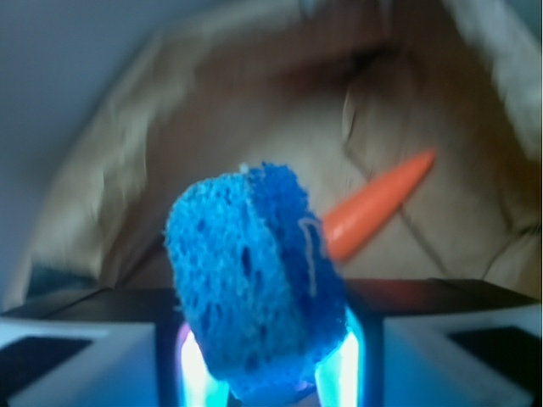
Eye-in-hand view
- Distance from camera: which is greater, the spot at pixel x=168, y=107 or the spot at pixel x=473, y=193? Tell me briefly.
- The spot at pixel x=473, y=193.
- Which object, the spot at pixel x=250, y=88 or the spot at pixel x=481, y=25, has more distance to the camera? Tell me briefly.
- the spot at pixel x=250, y=88
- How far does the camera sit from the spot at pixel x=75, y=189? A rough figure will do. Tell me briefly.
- Around 4 in.
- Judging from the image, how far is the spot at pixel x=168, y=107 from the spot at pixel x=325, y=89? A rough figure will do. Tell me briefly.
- ~5 in
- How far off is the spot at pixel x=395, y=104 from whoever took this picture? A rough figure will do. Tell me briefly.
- 7 in, roughly.
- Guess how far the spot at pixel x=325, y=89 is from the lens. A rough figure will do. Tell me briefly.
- Roughly 8 in.
